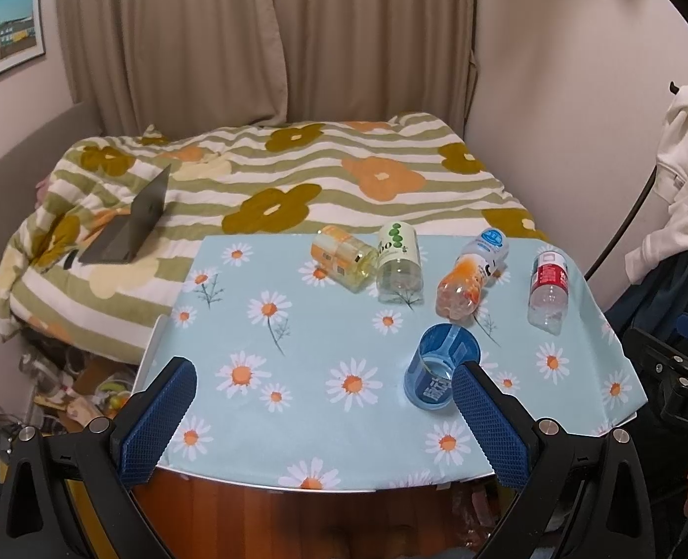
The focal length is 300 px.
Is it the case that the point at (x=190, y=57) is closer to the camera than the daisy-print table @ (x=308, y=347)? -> No.
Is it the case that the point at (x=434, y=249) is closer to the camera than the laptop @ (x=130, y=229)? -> Yes.
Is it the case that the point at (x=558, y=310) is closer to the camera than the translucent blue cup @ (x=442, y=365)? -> No.
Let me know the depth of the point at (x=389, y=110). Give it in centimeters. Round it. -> It's about 151 centimeters away.
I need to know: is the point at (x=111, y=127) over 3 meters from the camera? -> No.
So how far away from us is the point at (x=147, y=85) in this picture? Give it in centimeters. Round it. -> Roughly 113 centimeters from the viewpoint.
